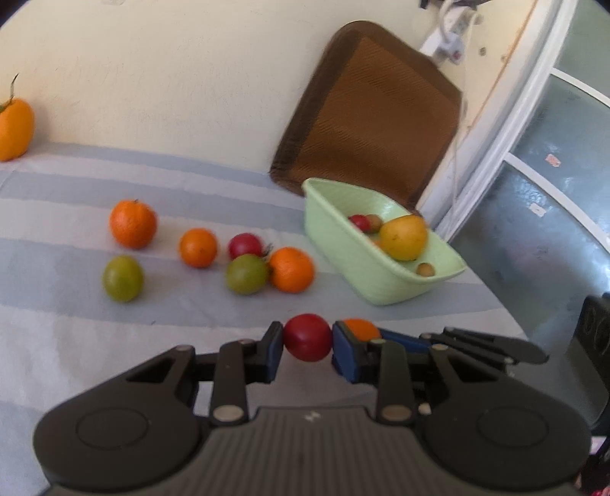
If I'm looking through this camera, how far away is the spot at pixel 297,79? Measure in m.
Maybe 0.368 m.
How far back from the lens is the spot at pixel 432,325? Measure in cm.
The depth is 28.3 cm.
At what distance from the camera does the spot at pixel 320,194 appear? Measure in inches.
Roughly 13.0 in.
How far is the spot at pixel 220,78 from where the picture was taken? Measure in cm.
About 32.3 cm.
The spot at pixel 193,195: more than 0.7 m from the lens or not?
no
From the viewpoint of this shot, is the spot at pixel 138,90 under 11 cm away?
no
